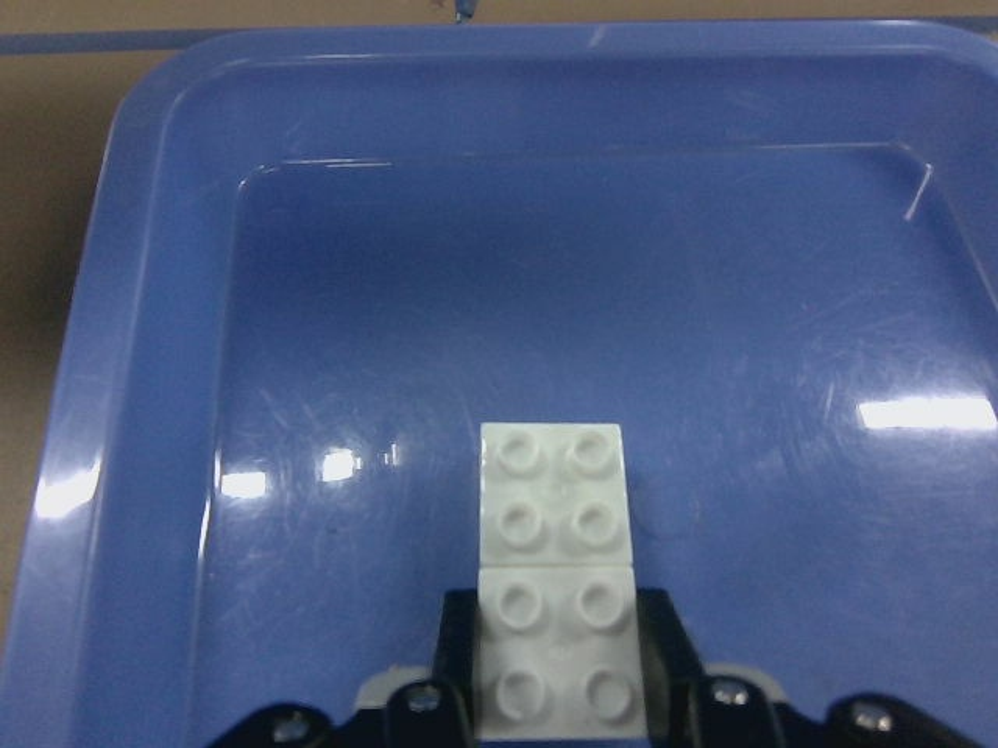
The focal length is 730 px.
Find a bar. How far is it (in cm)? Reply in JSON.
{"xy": [554, 515], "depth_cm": 15.5}
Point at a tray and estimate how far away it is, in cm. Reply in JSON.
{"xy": [109, 312], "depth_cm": 15.8}
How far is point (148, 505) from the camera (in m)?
0.15
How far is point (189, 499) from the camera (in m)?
0.17
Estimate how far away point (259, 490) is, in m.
0.17
